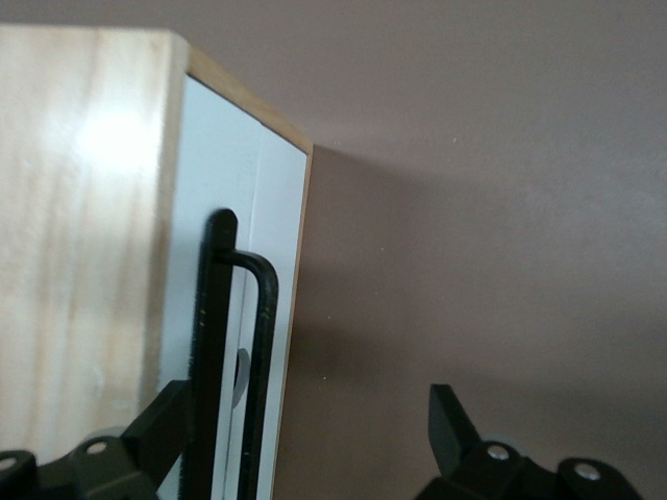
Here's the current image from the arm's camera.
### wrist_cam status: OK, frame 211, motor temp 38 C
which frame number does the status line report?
It reports frame 211.

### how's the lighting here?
Fairly dim overall, with a bright glare spot on the wood side panel.

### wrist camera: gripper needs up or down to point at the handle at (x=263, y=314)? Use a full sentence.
To be aimed dead at the handle at (x=263, y=314), I should move in my camera view up.

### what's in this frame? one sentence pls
Upper part of a light wood cabinet with a white front and black handle hardware, next to a plain brownish wall, with black gripper parts along the bottom edge.

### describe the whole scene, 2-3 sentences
A pale wood cabinet with a white front fills the left side, with black bar-style hardware on the front. The right side is mostly a bare brownish-grey wall with a soft shadow on it. Black gripper fingers with metal screws poke in from the bottom.

